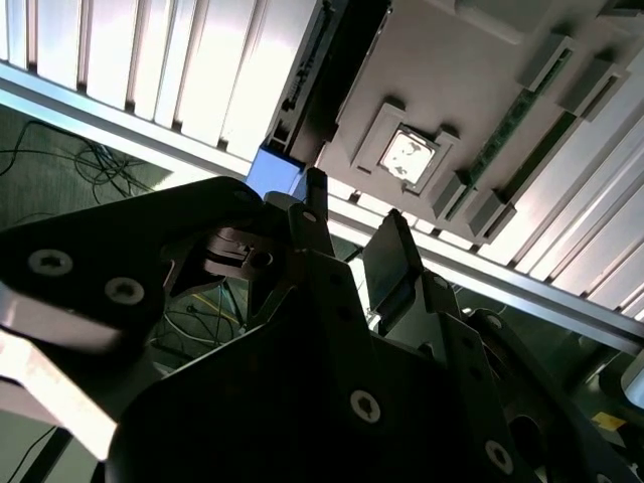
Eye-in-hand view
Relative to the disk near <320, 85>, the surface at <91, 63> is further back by 15.6 centimetres.
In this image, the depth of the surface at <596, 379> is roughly 145.1 centimetres.
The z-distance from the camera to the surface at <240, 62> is 29.7 centimetres.
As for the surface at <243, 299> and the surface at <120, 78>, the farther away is the surface at <243, 299>.
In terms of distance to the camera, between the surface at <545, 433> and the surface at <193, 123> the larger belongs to the surface at <193, 123>.
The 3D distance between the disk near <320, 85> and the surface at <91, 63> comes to 25.0 centimetres.
